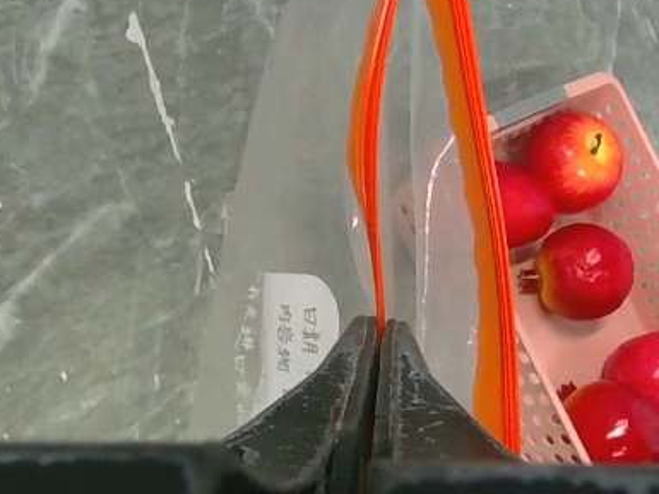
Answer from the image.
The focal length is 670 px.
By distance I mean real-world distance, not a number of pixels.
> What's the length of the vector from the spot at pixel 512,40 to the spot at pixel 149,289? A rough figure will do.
15 inches.
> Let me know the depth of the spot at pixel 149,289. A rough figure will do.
16 inches.
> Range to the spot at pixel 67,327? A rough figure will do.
15 inches.
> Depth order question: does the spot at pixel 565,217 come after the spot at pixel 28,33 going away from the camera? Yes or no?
Yes.
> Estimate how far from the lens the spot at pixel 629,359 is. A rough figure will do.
19 inches.
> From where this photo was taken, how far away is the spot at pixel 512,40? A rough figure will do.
23 inches.
